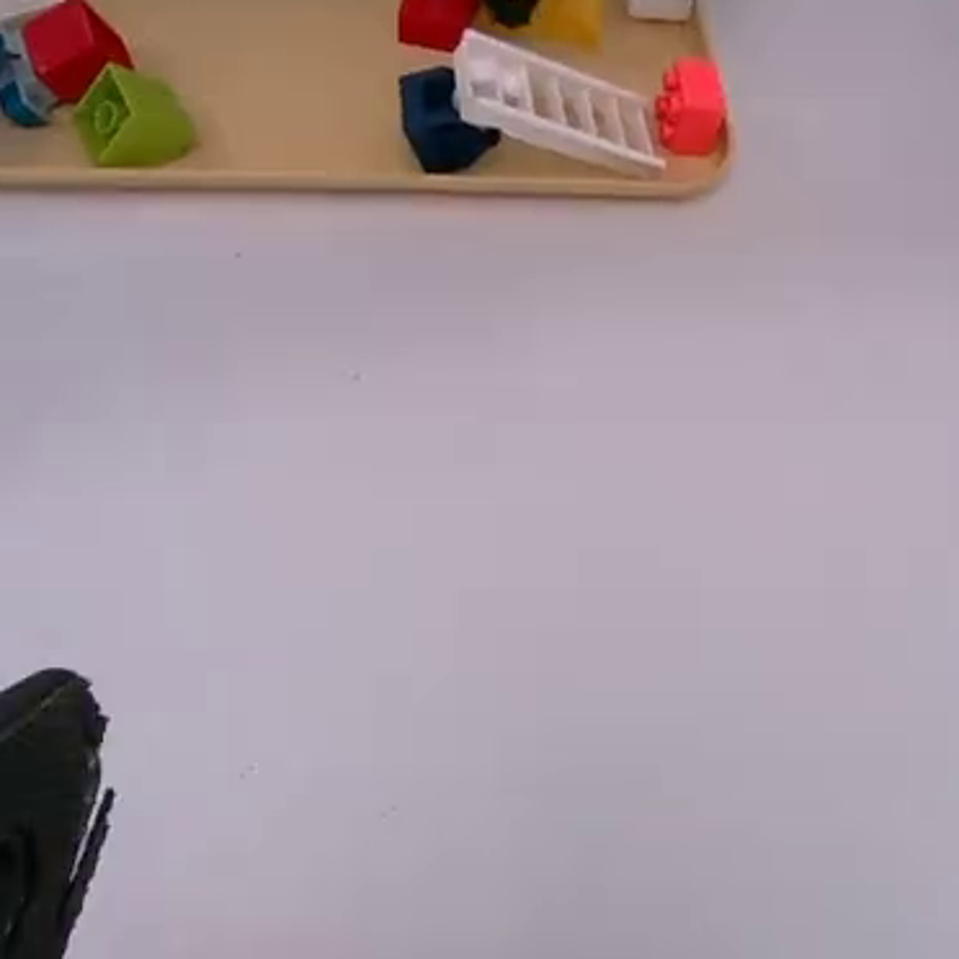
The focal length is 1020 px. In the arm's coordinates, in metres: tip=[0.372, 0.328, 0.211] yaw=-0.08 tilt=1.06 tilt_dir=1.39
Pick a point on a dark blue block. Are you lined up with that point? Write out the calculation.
Dark blue block: at (449, 145)
Spot straight below the gripper: (449, 933)
Error right in the image ≈ -0.020 m
Error up in the image ≈ 0.289 m
Image right, in the arm's axes = (cos(yaw), sin(yaw)) = (cos(-0.08), sin(-0.08)) = (0.997, -0.080)
Image up, in the arm's axes = (-sin(yaw), cos(yaw)) = (0.080, 0.997)
Move = error right × image right + error up × image up = -0.020 × (0.997, -0.080) + 0.289 × (0.080, 0.997) = (0.003, 0.290) m
New position = tip + move = (0.372, 0.328) + (0.003, 0.290) = (0.375, 0.618) m
Length of the move = √(0.003² + 0.290²) = 0.290 m
Lined up (within 0.02 m)? 0.290 ≥ 0.02, so no
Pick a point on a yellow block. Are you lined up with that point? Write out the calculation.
Yellow block: at (568, 11)
Spot straight below the gripper: (449, 933)
Error right in the image ≈ 0.030 m
Error up in the image ≈ 0.390 m
Image right, in the arm's axes = (cos(yaw), sin(yaw)) = (cos(-0.08), sin(-0.08)) = (0.997, -0.080)
Image up, in the arm's axes = (-sin(yaw), cos(yaw)) = (0.080, 0.997)
Move = error right × image right + error up × image up = 0.030 × (0.997, -0.080) + 0.390 × (0.080, 0.997) = (0.061, 0.386) m
New position = tip + move = (0.372, 0.328) + (0.061, 0.386) = (0.433, 0.714) m
Length of the move = √(0.061² + 0.386²) = 0.391 m
Lined up (within 0.02 m)? 0.391 ≥ 0.02, so no
